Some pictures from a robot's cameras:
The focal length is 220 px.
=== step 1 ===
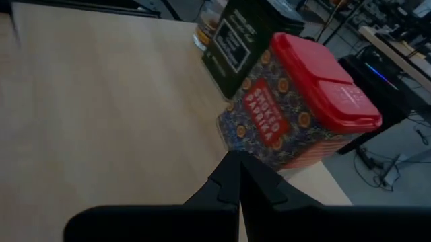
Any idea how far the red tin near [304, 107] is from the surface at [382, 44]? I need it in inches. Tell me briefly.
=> Roughly 79.7 inches.
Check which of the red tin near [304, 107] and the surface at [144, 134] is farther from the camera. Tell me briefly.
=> The surface at [144, 134] is more distant.
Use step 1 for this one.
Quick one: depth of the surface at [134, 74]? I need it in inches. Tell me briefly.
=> It's about 6.6 inches away.
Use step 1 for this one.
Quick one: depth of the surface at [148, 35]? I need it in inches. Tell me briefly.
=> That's 8.0 inches.
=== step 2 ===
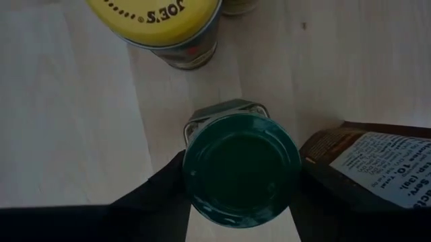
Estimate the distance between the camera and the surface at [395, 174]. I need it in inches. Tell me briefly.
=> The depth is 4.0 inches.
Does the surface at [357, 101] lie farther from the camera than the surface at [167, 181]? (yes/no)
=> Yes
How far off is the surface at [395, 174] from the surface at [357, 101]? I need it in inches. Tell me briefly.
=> I'd say 3.9 inches.
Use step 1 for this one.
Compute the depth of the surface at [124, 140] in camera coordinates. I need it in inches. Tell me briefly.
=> That's 5.2 inches.
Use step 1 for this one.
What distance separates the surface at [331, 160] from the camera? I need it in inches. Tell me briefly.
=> 69.1 inches, roughly.
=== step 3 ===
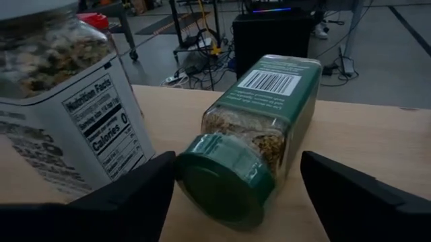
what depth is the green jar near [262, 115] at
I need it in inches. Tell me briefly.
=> 4.0 inches from the camera.
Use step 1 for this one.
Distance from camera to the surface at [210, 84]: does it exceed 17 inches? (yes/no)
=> No
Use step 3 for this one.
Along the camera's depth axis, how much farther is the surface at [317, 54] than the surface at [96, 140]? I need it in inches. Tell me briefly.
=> Just about 88.7 inches.
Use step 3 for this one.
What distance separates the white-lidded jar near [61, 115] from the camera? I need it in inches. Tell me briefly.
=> About 3.1 inches.
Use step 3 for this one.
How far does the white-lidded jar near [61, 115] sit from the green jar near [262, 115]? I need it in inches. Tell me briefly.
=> ~3.2 inches
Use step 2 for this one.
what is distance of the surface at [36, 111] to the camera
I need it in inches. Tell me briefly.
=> Somewhere near 7.1 inches.
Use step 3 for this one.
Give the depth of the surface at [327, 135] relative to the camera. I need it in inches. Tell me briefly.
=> That's 5.6 inches.
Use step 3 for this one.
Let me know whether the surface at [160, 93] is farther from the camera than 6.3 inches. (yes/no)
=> Yes
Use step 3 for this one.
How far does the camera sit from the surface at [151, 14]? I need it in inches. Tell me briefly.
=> Maybe 184.7 inches.
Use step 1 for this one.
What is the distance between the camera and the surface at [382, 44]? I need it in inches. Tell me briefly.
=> Around 64.3 inches.
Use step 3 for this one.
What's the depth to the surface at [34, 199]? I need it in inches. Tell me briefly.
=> Estimated at 5.1 inches.
